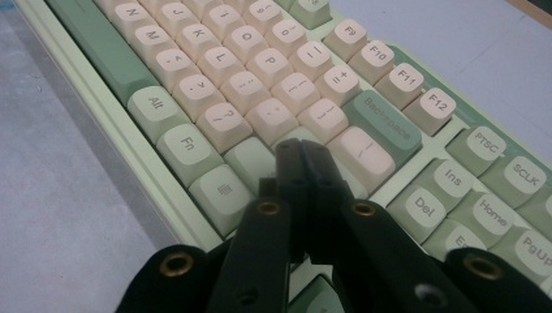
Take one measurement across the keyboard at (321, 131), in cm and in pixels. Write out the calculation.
Physical size ≈ 21.4 cm
Endpoints: (82, 101), (541, 160)
Apparent size = √((541 − 82)² + (160 − 101)²) = 463 px
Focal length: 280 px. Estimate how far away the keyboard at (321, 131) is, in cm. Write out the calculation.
Distance = focal length × physical size / apparent size = 280 × 21.4 / 463 = 12.9 cm
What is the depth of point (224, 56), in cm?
13.2
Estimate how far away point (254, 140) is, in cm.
11.2
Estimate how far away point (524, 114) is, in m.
0.204
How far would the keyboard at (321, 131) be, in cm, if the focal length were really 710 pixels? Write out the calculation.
Distance = focal length × physical size / apparent size = 710 × 21.4 / 463 = 32.8 cm
